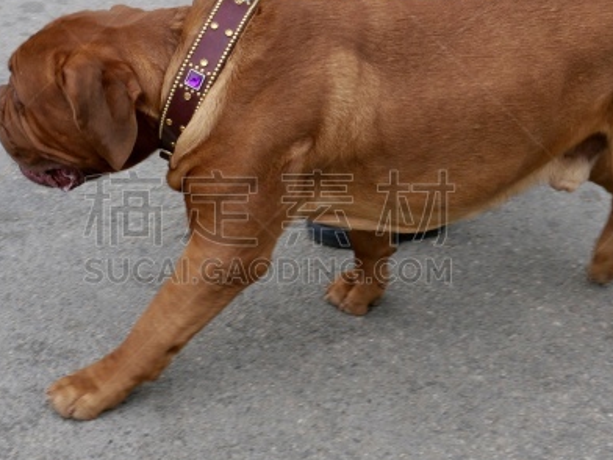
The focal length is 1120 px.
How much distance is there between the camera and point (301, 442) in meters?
2.93

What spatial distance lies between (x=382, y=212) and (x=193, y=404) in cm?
74

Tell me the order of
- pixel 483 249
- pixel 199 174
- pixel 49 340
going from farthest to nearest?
pixel 483 249 > pixel 49 340 > pixel 199 174

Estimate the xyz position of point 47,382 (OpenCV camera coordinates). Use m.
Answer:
(-0.71, 0.42, 3.05)

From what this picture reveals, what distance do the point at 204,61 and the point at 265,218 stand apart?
0.41 meters

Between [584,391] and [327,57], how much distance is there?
1222 millimetres

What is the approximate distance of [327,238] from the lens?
3.86 metres

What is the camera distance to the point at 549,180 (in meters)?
3.26

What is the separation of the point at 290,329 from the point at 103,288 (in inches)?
23.9

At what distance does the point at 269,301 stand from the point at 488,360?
71 centimetres

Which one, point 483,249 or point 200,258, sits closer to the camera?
point 200,258

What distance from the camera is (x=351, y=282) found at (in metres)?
3.50

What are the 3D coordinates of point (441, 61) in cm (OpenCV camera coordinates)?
(35, -43, 288)

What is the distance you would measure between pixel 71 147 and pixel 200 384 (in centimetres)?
79

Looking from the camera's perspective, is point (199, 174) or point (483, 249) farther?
point (483, 249)

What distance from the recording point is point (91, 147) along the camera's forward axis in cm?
273

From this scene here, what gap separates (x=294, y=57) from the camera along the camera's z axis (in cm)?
275

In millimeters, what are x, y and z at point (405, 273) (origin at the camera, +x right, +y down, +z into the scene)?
(329, 143, 3725)

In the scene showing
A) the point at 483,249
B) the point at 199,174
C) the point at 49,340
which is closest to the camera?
the point at 199,174

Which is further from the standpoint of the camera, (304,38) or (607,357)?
(607,357)

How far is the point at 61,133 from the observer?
2729 millimetres

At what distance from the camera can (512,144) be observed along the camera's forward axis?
3.01m

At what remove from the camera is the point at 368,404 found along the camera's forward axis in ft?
10.1
